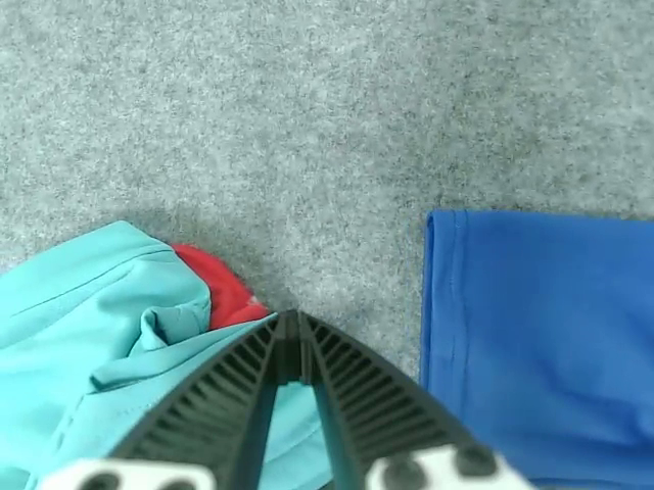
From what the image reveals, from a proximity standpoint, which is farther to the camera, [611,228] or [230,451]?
[611,228]

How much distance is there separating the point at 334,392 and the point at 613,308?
0.690 feet

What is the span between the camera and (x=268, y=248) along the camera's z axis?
10.27 inches

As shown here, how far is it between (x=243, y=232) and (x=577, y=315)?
0.611ft

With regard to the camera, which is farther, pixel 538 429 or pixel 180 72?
pixel 180 72

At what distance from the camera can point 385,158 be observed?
258mm

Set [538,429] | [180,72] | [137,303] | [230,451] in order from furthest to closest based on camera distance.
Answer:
[180,72] → [538,429] → [137,303] → [230,451]

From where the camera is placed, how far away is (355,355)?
0.111 m

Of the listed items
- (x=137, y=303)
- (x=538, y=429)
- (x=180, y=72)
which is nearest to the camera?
(x=137, y=303)

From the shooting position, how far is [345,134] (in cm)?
26.1

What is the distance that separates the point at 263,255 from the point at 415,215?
8.8cm

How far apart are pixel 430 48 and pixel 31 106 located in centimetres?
23.6

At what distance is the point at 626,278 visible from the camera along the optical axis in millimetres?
244

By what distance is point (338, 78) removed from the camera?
26.2cm

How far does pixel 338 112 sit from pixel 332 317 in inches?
4.57

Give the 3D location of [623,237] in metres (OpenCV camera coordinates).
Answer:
(0.158, -0.004, 0.245)

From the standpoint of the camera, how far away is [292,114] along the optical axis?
0.263 metres

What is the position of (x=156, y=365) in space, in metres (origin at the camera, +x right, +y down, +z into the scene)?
(-0.063, 0.045, 0.173)

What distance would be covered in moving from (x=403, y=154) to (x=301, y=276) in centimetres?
8.9

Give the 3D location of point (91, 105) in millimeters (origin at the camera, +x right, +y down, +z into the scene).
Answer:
(-137, -82, 272)

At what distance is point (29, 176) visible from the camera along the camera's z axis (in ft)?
0.897

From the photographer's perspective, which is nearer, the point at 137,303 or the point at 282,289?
the point at 137,303

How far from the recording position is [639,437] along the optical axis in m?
0.238
